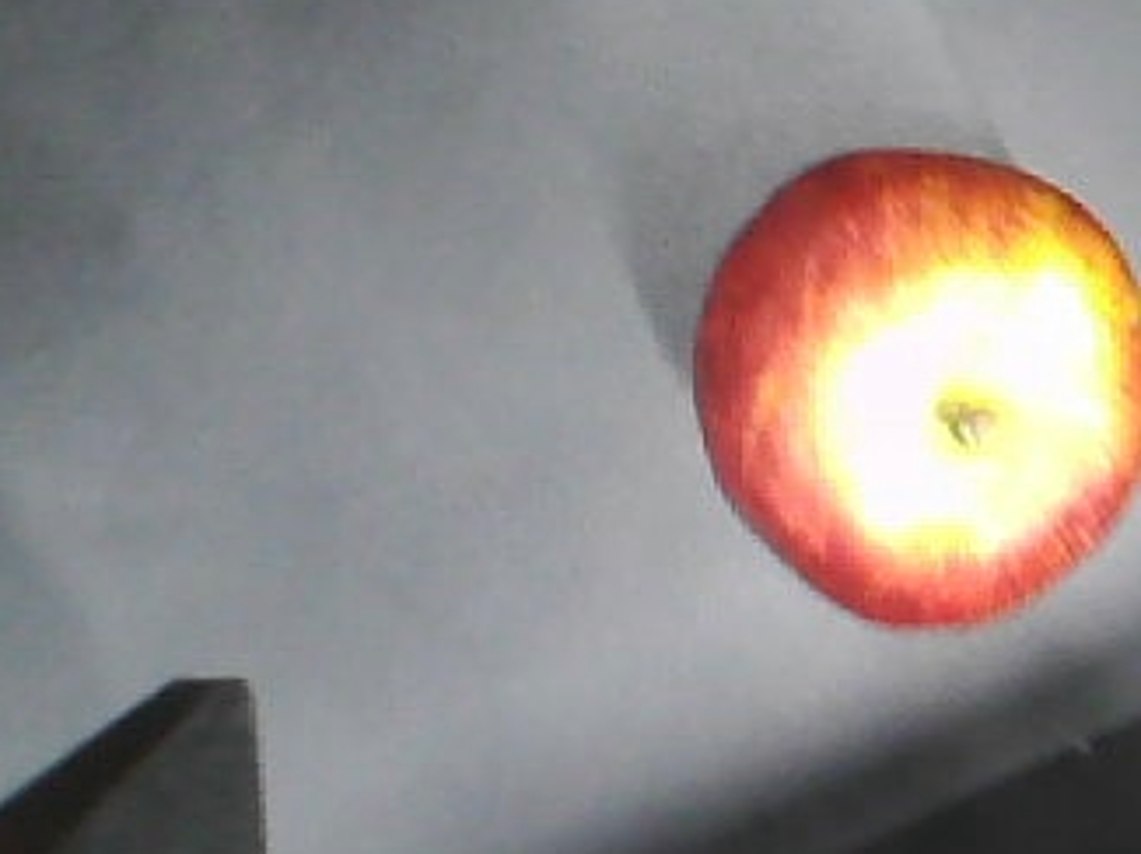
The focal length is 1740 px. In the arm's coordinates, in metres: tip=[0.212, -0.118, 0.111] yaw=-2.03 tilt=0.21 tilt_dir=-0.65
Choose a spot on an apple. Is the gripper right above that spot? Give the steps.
Apple: pixel (922, 358)
Going straight down, the gripper lands at: (750, 444)
Gap right in the picture ≈ 0.022 m
Gap up in the picture ≈ 0.013 m
Picture right, in the arm's axes = (cos(yaw), sin(yaw)) = (cos(-2.03), sin(-2.03)) = (-0.443, -0.896)
Picture up, in the arm's axes = (-sin(yaw), cos(yaw)) = (0.896, -0.443)
Move = gap right * picture right + gap up * picture up = 0.022 * (-0.443, -0.896) + 0.013 * (0.896, -0.443) = (0.002, -0.025) m
New position = tip + move = (0.212, -0.118) + (0.002, -0.025) = (0.214, -0.143) m
Length of the move = sqrt(0.002^2 + (-0.025)^2) = 0.025 m
Lined up (within 0.02 m)? 0.025 >= 0.02, so no
